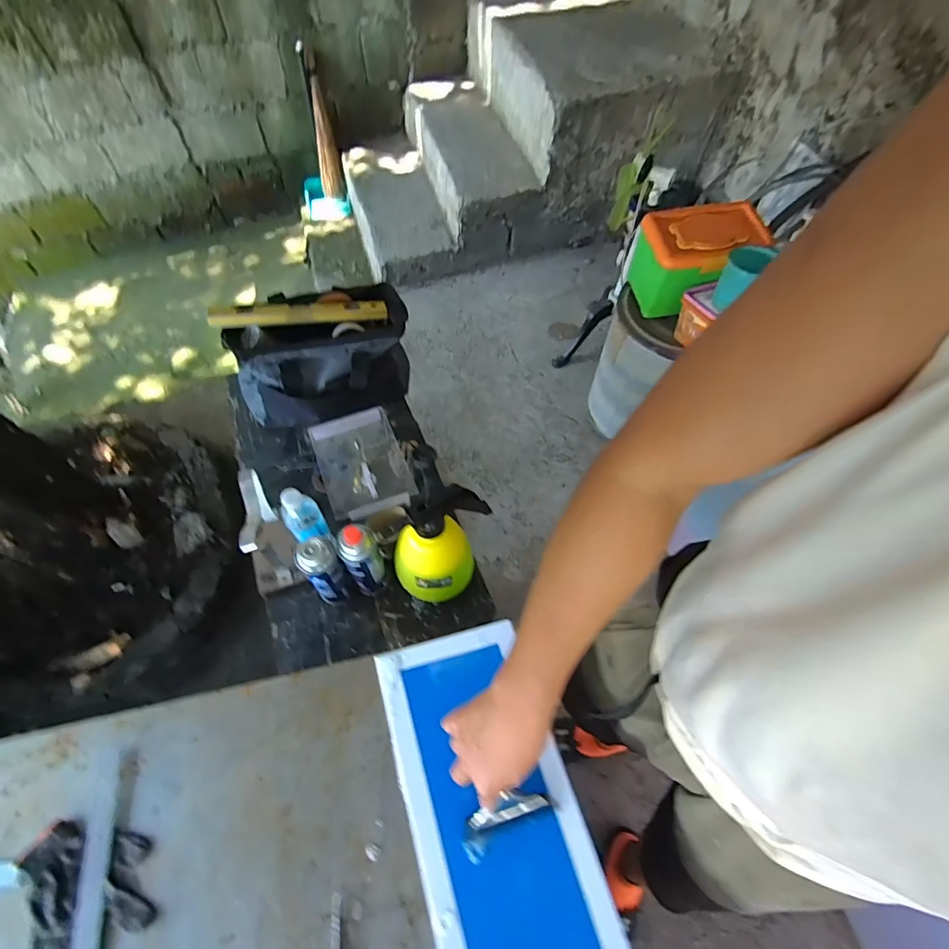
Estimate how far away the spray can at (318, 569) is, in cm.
82.2
